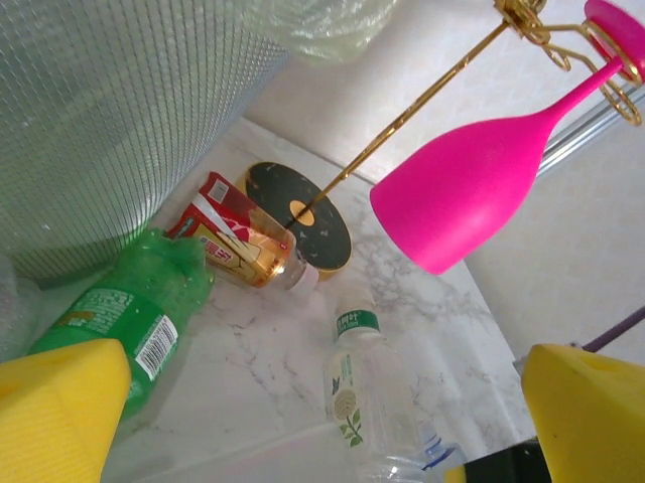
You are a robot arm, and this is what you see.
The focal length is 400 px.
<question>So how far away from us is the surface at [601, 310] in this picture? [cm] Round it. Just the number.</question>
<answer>65</answer>
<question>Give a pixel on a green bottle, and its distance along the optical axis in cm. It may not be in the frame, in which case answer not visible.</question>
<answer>[131, 302], 20 centimeters</answer>
